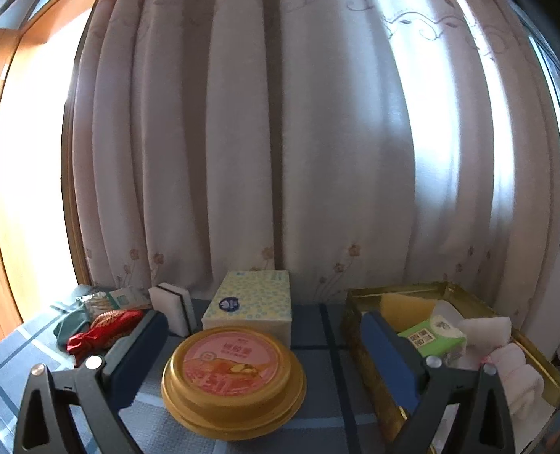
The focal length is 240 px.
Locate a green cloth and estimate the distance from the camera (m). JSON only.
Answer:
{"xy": [70, 323], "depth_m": 0.190}

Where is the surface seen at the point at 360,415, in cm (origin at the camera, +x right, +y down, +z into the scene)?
(7.6, 16.5, 14.8)

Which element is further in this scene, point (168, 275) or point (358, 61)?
point (168, 275)

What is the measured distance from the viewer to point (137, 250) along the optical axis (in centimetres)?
32.9

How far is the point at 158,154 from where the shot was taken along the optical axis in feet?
0.881

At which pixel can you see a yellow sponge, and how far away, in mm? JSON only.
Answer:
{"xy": [404, 308], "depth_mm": 219}

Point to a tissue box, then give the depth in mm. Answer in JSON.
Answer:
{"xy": [249, 302], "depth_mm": 248}

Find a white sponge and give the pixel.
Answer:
(486, 325)

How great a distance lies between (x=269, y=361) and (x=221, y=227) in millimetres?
208

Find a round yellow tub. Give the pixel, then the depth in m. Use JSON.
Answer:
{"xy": [232, 382], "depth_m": 0.135}

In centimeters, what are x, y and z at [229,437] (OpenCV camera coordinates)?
(-3.1, 13.8, 10.4)

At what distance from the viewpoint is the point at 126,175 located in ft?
0.969

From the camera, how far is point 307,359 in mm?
229

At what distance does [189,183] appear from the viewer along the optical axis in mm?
307

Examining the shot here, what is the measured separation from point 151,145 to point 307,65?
23.3 centimetres

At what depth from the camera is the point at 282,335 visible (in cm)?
22.3

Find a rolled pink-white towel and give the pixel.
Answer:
[516,371]

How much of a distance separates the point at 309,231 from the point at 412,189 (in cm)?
16.8

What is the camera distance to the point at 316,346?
9.84 inches

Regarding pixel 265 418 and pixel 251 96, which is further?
pixel 251 96

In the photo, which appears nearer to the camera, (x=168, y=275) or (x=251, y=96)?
(x=251, y=96)

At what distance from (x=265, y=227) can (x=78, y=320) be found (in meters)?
0.293

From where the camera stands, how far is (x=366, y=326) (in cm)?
9.8
